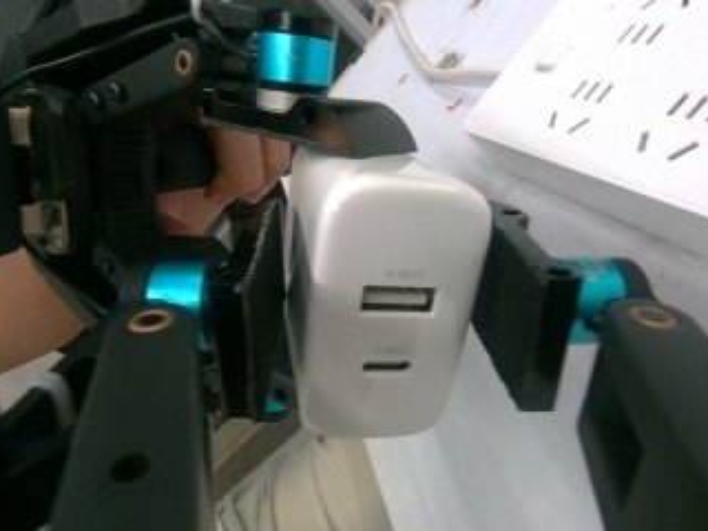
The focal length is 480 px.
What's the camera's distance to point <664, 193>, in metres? 0.139
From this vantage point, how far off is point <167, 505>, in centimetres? 4.2
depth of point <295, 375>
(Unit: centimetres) 10.8
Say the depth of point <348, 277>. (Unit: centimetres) 8.5
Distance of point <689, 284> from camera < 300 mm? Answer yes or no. Yes
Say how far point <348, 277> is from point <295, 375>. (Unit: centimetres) 3.4
